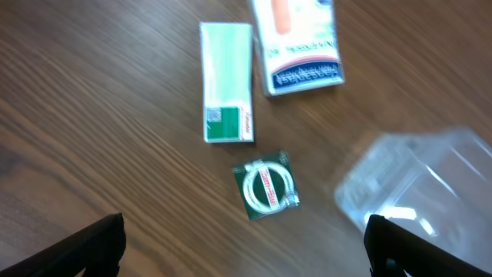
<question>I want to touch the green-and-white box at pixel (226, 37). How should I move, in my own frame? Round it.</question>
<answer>left by 2 cm, up by 5 cm and forward by 20 cm</answer>
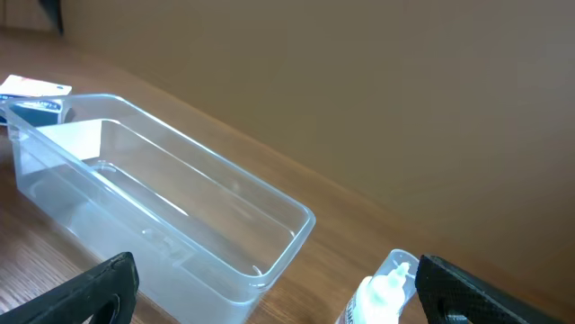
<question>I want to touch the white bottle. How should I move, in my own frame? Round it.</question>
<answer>right by 8 cm, down by 11 cm and forward by 9 cm</answer>
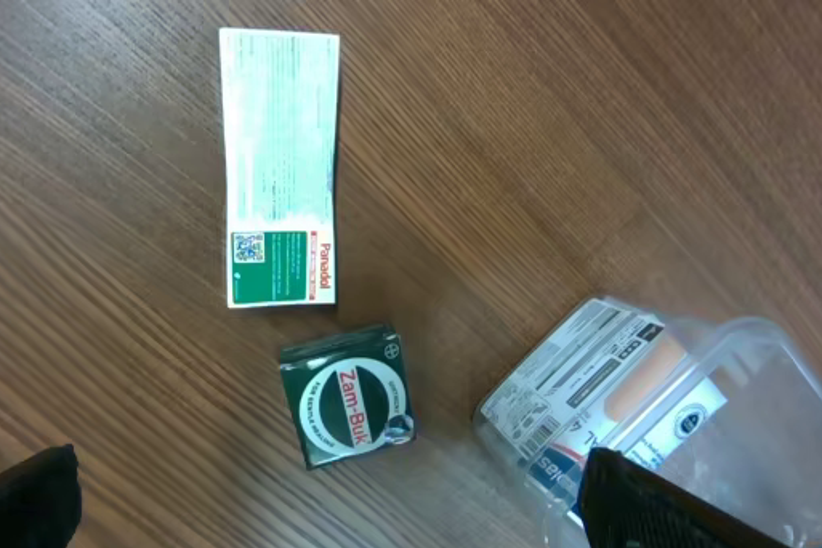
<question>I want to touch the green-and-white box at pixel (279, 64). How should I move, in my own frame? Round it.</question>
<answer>left by 2 cm, up by 6 cm and forward by 17 cm</answer>
